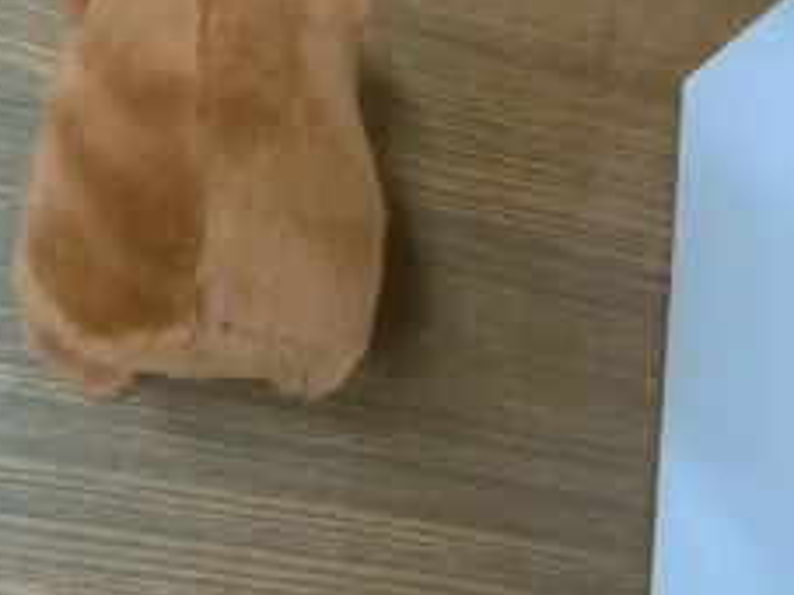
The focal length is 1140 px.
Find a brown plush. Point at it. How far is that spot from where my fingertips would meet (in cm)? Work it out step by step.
Where the fingertips would meet: at (410, 574), depth ~ 9.5 cm
Brown plush: at (204, 218), depth ~ 21.9 cm
Ahead = object depth - fingertip depth = 21.9 - 9.5 = 12.4 cm
Right of the fingertips ~ -4.1 cm
Down from the fingertips ~ -2.5 cm
Total distance = sqrt(ahead**2 + right**2 + down**2) = sqrt(12.4**2 + (-4.1)**2 + (-2.5)**2) = 13.3 cm
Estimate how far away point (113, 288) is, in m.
0.224
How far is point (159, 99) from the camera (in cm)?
22.0
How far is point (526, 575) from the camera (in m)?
0.294
